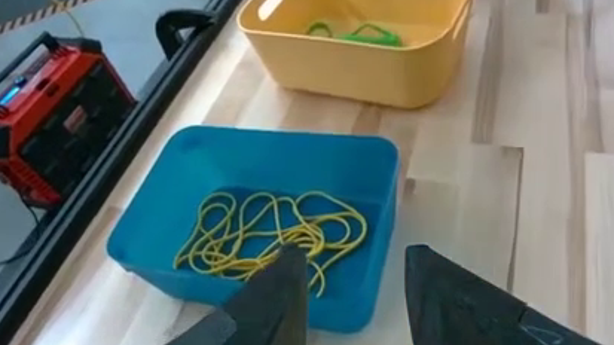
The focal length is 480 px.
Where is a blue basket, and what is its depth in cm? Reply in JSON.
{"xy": [238, 161], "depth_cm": 40.0}
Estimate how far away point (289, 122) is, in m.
0.465
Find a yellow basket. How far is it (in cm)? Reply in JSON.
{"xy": [373, 73], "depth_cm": 41.1}
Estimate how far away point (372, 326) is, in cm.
32.2
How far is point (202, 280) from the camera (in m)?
0.305
